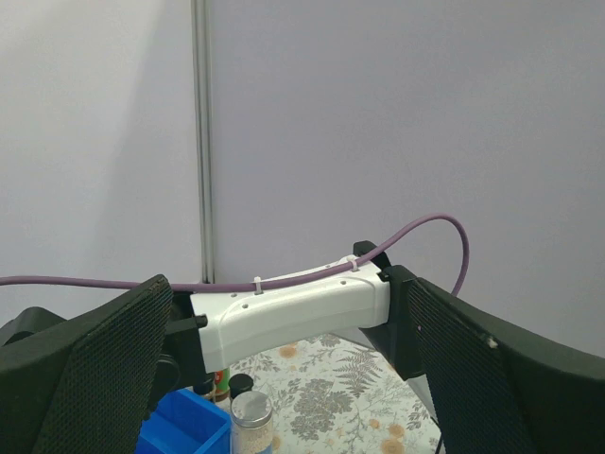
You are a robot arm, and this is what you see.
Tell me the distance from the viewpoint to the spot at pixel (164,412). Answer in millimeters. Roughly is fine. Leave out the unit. 703
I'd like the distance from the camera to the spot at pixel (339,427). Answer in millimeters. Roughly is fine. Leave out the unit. 714
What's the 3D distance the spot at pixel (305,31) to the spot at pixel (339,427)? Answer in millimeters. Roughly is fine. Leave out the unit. 789
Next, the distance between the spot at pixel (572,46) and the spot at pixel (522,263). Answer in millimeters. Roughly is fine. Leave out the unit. 387
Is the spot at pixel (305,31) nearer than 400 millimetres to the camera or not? No.
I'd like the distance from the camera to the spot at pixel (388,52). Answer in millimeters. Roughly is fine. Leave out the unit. 800
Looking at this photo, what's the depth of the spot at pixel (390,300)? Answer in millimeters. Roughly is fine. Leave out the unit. 385
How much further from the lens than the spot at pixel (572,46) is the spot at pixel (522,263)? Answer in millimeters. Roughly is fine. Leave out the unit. 138
